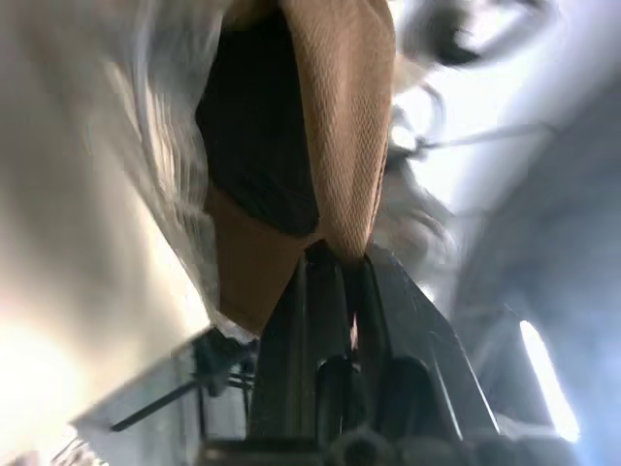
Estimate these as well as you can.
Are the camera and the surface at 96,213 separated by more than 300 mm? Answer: No.
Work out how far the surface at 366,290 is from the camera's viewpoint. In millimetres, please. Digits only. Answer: 73
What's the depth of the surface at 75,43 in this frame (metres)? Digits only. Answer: 0.184
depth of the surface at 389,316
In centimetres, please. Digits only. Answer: 6.8
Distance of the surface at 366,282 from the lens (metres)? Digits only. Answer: 0.073
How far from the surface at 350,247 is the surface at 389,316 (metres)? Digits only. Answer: 0.017
